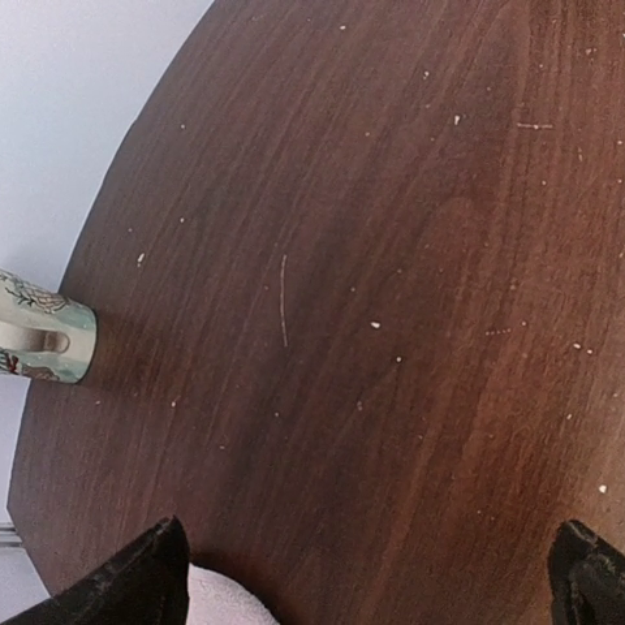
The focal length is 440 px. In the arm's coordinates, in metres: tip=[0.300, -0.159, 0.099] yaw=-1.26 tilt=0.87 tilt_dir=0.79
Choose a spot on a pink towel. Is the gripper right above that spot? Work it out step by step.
Pink towel: at (220, 602)
Going straight down, the gripper lands at: (471, 513)
Gap right in the picture ≈ -0.124 m
Gap up in the picture ≈ -0.057 m
Picture right, in the arm's axes = (cos(yaw), sin(yaw)) = (cos(-1.26), sin(-1.26)) = (0.306, -0.952)
Picture up, in the arm's axes = (-sin(yaw), cos(yaw)) = (0.952, 0.306)
Move = gap right * picture right + gap up * picture up = -0.124 * (0.306, -0.952) + (-0.057) * (0.952, 0.306) = (-0.092, 0.101) m
Goal = tip + move = (0.300, -0.159) + (-0.092, 0.101) = (0.208, -0.058) m
Length of the move = sqrt((-0.092)^2 + 0.101^2) = 0.137 m
Lined up (within 0.02 m)? 0.137 >= 0.02, so no
